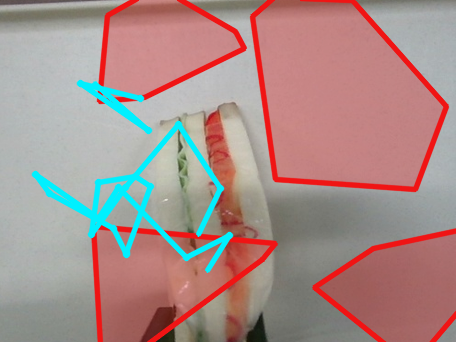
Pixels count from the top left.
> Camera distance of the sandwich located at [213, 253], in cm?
14.5
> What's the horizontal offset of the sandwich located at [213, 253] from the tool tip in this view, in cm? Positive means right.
+0.2
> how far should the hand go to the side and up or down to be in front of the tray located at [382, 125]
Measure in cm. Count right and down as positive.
+10.2, -9.5
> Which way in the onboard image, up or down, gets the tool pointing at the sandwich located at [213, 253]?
up
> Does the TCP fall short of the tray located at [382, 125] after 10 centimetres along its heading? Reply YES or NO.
NO.
